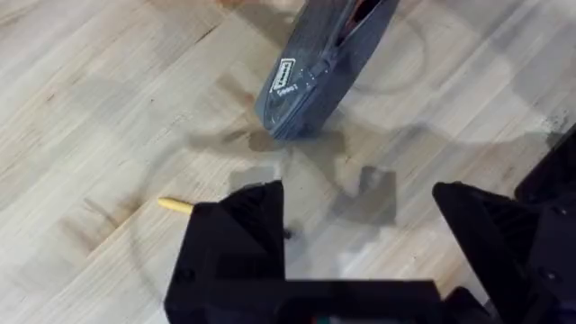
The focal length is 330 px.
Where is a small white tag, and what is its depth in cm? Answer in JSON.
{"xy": [286, 62], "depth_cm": 32.5}
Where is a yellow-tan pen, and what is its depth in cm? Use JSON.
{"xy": [175, 205], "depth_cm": 34.7}
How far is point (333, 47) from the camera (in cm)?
27.6
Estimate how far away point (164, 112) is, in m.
0.355
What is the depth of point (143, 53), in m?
0.355
